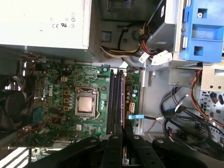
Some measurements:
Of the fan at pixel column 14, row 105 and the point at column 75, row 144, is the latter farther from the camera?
no

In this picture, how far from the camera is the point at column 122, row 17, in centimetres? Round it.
approx. 30 centimetres

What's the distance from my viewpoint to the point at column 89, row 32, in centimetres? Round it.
approx. 17 centimetres

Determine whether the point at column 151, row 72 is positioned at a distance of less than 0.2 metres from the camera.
no

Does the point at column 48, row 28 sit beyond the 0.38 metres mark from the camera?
no

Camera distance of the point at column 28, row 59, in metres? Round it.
approx. 0.27 metres

